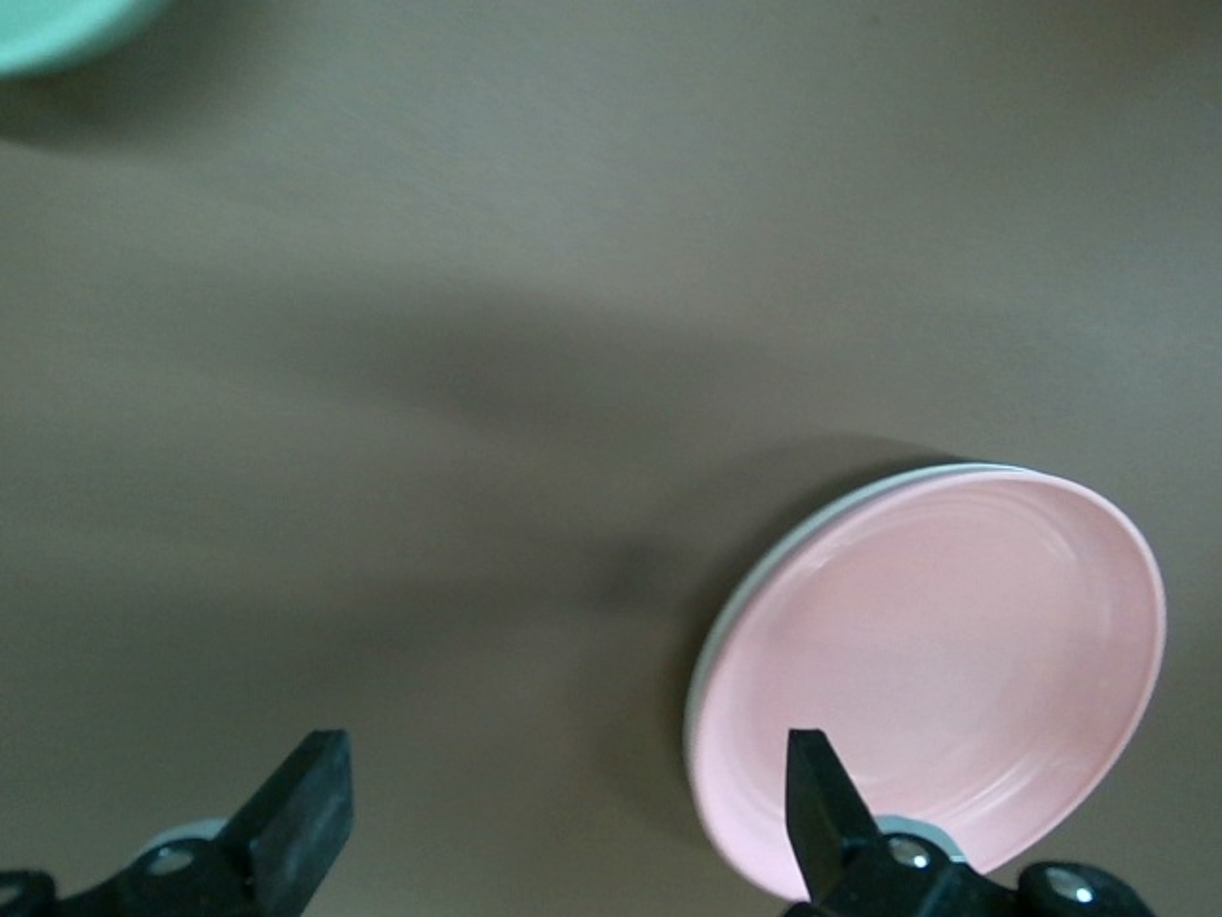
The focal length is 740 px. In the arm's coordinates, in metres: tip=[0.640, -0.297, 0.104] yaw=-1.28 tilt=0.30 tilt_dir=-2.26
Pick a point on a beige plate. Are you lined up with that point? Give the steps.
Beige plate: pixel (734, 602)
Where the gripper would land: (534, 540)
Error right in the picture ≈ 0.070 m
Error up in the picture ≈ -0.024 m
Picture right, in the arm's axes = (cos(yaw), sin(yaw)) = (cos(-1.28), sin(-1.28)) = (0.287, -0.958)
Picture up, in the arm's axes = (-sin(yaw), cos(yaw)) = (0.958, 0.287)
Move = error right × picture right + error up × picture up = 0.070 × (0.287, -0.958) + (-0.024) × (0.958, 0.287) = (-0.003, -0.074) m
Target = tip + move = (0.640, -0.297) + (-0.003, -0.074) = (0.637, -0.371) m
Length of the move = √((-0.003)² + (-0.074)²) = 0.074 m
Lined up (within 0.02 m)? 0.074 ≥ 0.02, so no
